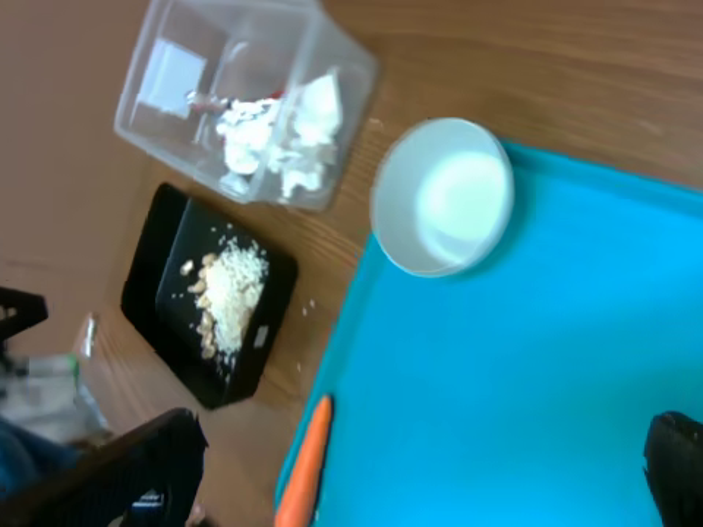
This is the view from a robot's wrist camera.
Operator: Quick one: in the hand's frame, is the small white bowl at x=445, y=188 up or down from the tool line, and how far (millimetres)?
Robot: Down by 39 millimetres
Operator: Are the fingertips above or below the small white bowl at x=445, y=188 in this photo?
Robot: Below
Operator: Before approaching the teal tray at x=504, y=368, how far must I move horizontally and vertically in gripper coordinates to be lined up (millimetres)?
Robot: Right by 59 millimetres / down by 150 millimetres
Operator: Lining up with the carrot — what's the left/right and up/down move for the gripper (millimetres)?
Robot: Left by 113 millimetres / down by 297 millimetres
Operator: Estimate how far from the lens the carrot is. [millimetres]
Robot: 423 millimetres
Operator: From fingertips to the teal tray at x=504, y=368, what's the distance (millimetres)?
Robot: 272 millimetres
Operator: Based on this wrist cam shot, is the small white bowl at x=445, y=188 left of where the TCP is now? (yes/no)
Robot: No
